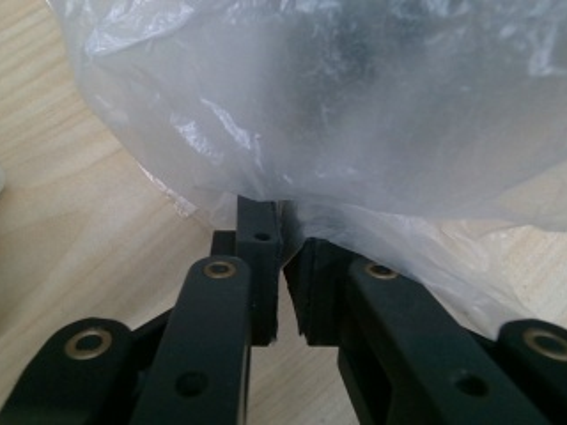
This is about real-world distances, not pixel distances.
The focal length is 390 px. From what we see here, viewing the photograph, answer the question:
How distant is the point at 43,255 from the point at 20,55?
7.8 cm

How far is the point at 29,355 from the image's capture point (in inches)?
4.22

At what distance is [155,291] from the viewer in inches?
4.71

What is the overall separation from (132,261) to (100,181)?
3.0 centimetres

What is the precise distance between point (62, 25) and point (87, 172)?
0.062m

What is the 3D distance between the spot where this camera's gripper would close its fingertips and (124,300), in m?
0.054

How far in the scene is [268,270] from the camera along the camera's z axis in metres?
0.081

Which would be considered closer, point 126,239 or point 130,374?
point 130,374

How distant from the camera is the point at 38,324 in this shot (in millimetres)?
110

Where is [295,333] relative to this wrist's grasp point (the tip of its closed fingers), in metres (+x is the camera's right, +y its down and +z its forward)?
(0.003, 0.031, 0.010)

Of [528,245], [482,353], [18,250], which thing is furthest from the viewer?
[528,245]

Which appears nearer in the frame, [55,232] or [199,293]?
[199,293]

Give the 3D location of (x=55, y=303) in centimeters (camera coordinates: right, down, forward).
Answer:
(-7.0, 2.8, 11.3)

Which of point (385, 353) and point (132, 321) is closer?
point (385, 353)

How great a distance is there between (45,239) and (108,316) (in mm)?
33

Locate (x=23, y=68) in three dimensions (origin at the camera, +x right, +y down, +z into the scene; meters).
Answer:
(-0.096, -0.054, 0.134)

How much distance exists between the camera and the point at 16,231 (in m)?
0.117

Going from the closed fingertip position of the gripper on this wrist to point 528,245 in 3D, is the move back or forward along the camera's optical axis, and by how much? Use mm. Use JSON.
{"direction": "forward", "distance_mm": 34}

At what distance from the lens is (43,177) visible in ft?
0.405

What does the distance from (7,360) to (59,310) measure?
1.9cm

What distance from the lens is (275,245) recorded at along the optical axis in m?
0.081

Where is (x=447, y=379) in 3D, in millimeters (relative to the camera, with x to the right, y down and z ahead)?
(21, 22, 51)

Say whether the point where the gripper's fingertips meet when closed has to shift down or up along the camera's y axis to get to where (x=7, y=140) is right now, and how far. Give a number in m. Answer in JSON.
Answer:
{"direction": "up", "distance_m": 0.032}

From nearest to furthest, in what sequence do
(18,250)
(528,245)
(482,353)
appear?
(482,353) < (18,250) < (528,245)

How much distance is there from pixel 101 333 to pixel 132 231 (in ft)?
0.229

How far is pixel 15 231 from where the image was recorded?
117 millimetres

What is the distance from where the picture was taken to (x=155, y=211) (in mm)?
127
